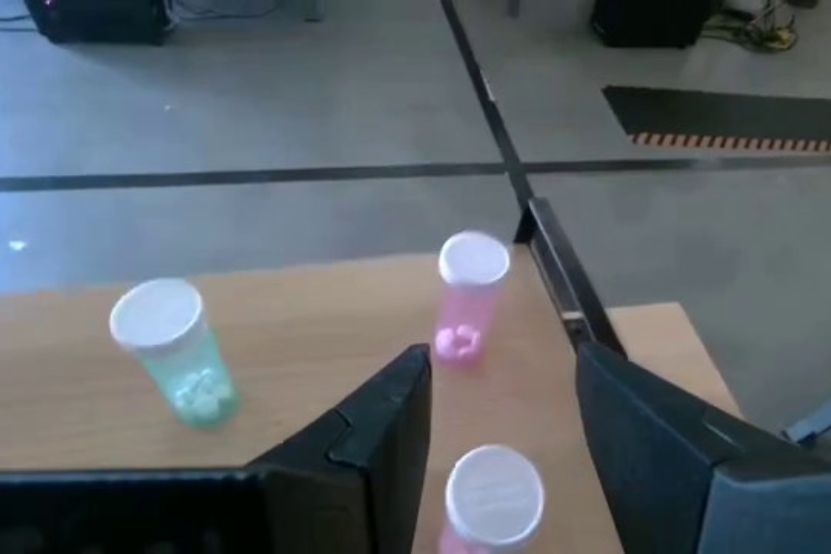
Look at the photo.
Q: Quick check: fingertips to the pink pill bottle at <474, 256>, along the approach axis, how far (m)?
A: 0.085 metres.
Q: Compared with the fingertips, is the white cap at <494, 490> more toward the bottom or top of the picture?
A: Bottom.
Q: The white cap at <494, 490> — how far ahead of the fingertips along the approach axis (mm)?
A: 10 millimetres.
